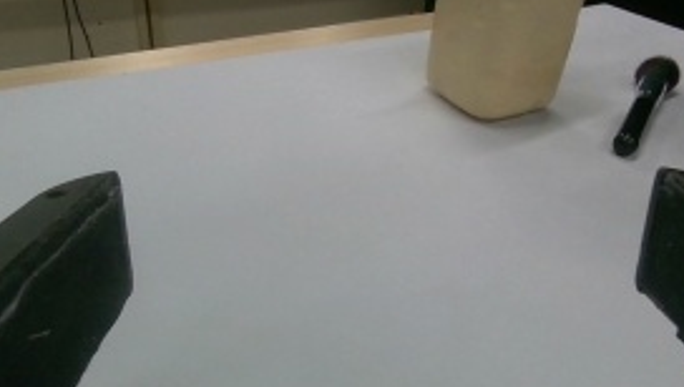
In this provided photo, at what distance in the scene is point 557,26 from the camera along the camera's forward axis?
0.365m

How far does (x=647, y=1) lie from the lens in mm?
1053

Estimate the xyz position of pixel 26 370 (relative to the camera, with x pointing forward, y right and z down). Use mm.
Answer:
(65, -37, 21)

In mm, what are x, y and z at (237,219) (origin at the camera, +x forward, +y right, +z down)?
(288, -55, 14)

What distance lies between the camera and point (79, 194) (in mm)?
81

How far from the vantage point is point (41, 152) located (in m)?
0.325

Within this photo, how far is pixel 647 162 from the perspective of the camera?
36.9 centimetres

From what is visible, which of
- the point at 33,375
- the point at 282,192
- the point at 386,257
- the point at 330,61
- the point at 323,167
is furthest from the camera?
the point at 330,61

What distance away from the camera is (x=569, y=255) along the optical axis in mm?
285

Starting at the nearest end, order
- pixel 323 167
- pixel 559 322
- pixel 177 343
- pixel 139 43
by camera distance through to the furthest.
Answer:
pixel 177 343 < pixel 559 322 < pixel 323 167 < pixel 139 43

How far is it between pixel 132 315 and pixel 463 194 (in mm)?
191

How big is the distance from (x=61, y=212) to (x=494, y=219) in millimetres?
260

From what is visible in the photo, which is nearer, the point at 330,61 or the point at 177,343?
the point at 177,343

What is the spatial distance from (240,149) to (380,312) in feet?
0.503

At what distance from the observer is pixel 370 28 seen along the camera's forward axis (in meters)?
0.618

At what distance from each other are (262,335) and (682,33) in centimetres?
60.8

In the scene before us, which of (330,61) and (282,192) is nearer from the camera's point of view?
(282,192)

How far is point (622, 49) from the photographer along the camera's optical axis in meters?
0.550

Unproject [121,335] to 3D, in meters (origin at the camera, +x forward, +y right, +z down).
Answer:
(0.223, -0.089, 0.058)

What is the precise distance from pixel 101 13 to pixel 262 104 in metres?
1.211

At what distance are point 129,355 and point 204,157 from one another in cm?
14.7

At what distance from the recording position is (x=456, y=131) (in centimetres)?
38.4

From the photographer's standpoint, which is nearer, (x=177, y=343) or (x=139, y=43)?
(x=177, y=343)
